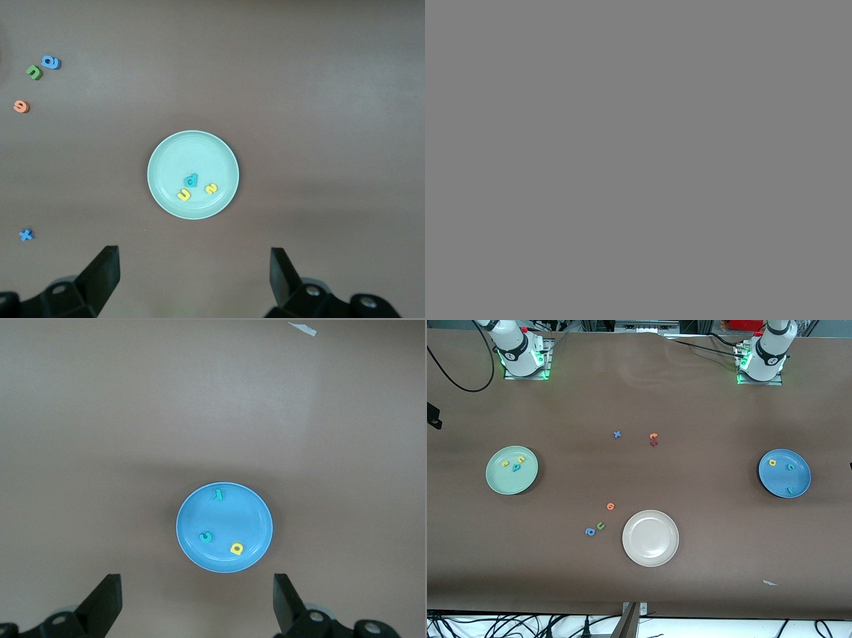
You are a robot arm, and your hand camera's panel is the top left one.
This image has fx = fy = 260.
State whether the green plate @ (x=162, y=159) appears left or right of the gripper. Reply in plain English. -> Aligning the TCP with the green plate @ (x=162, y=159) requires a shift to the left.
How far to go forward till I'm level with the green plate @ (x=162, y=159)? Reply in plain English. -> Along the gripper's pointing direction, the green plate @ (x=162, y=159) lies ahead of the fingertips by 0.406 m.
